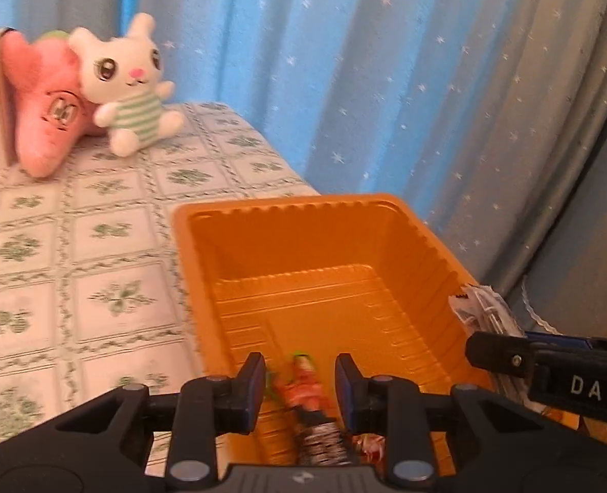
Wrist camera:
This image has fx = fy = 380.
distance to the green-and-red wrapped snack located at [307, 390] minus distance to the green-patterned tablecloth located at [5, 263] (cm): -4.8
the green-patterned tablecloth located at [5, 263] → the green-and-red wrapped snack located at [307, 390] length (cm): 29.9
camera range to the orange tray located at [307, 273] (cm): 35.6
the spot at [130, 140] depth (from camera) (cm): 44.0
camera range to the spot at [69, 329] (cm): 25.1
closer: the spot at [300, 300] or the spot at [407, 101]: spot at [300, 300]
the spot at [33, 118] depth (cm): 38.0
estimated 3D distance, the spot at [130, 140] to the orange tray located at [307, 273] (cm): 28.8
